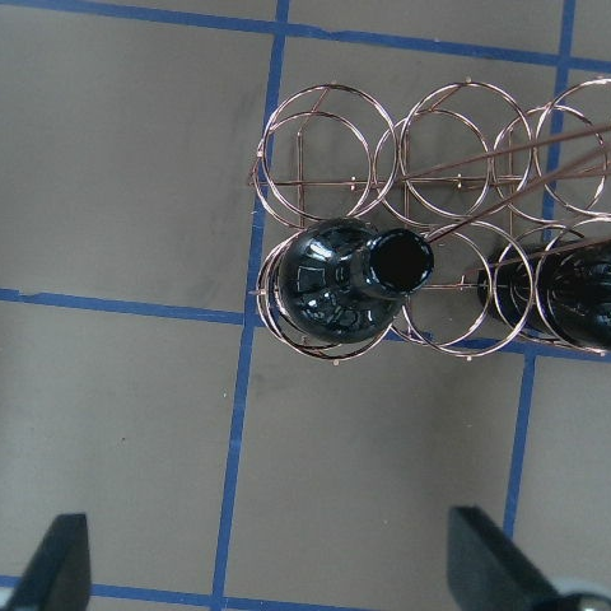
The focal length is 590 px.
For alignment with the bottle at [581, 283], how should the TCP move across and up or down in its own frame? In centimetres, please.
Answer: The gripper should go 19.8 cm right and 5.4 cm up.
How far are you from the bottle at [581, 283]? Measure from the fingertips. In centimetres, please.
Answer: Estimated at 27.8 cm.
